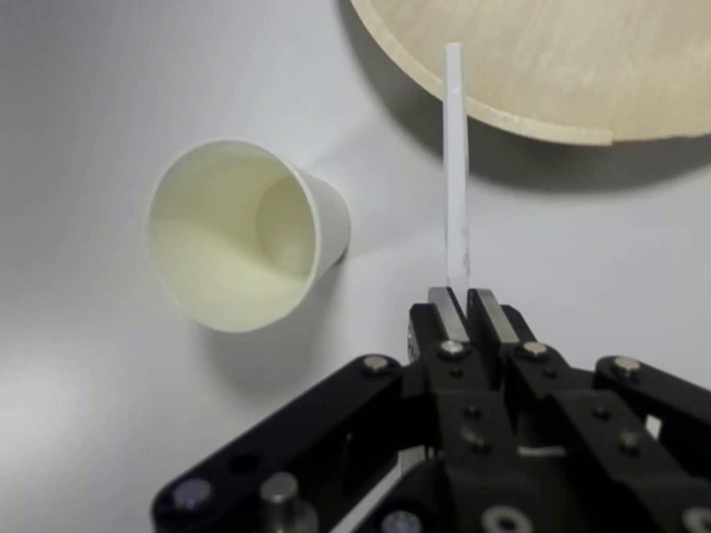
**Question:** From the camera's viewpoint, is the white utensil at column 456, row 174 closer in than the point at column 124, row 180?
1. Yes 2. No
**Answer:** 1

**Question:** What's the distance to the point at column 579, row 378 from the camera position?
1. 11.8 cm 2. 25.3 cm
**Answer:** 1

**Question:** Quick one: depth of the cup at column 230, row 237?
1. 13.9 cm 2. 27.5 cm
**Answer:** 2

**Question:** Tell me how far it is between the cup at column 230, row 237 and the white utensil at column 456, row 174.
1. 2.8 cm 2. 4.8 cm 3. 8.2 cm 4. 14.0 cm
**Answer:** 4

**Question:** Need depth of the point at column 554, row 247 from the camera.
1. 57.3 cm 2. 26.8 cm
**Answer:** 2

**Question:** Verify: the point at column 217, row 285 has smaller depth from the camera than the point at column 221, row 21.
1. No 2. Yes
**Answer:** 2

